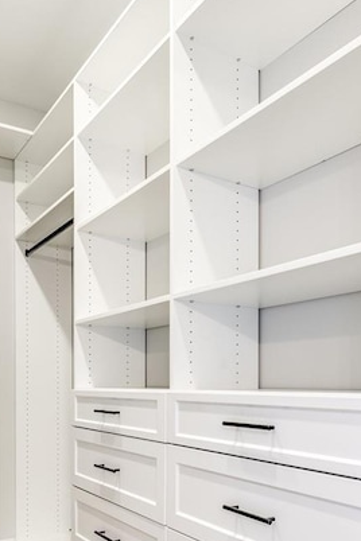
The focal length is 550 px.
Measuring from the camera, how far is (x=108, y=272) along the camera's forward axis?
2.44 metres

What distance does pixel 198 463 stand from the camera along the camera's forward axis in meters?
1.49

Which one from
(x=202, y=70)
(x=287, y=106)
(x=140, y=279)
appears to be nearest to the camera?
(x=287, y=106)

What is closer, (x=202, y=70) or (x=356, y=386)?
(x=356, y=386)

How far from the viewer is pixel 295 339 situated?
174cm

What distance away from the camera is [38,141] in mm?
3125

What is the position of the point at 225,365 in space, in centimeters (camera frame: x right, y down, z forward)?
(15, 32, 179)

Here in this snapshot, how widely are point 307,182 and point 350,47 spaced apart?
23.7 inches

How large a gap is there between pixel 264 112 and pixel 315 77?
185mm

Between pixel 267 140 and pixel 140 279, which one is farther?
pixel 140 279

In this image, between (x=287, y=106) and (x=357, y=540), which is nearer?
(x=357, y=540)

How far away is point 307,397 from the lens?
3.81 feet

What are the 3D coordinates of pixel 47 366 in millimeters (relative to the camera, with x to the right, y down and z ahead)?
(-804, 605, 3281)

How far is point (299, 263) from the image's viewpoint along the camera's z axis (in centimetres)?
128

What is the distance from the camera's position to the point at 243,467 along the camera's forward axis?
1.33 m

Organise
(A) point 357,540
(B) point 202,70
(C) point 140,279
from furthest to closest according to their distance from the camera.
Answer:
(C) point 140,279
(B) point 202,70
(A) point 357,540

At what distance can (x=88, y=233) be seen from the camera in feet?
7.97

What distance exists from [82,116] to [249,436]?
1.70m

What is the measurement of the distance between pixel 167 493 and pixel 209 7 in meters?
1.41

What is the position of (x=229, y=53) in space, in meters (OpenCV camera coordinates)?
(0.16, -0.67, 1.95)

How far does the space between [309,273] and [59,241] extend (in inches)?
84.9

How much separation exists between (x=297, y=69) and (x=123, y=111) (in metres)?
0.69

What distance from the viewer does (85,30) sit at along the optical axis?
112 inches
